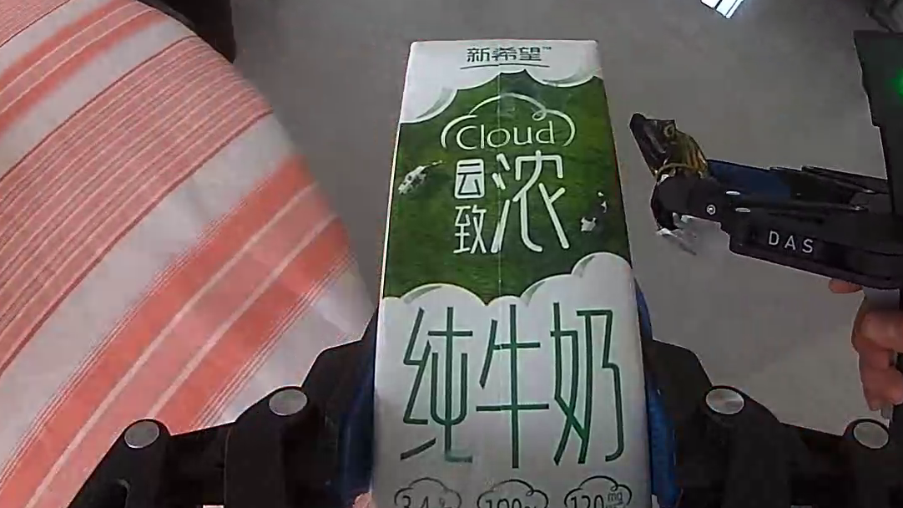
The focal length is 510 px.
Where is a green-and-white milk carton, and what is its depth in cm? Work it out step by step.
Position in the image: (506, 293)
Edges: (380, 319), (638, 319)
Span in the image = 638 - 380 = 258 px
Real span ~ 5.0 cm
Depth = focal length * real span / span in the image = 510 * 5.0 / 258 = 9.9 cm
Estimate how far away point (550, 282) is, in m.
0.099
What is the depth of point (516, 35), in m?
1.142
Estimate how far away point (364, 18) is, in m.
1.012
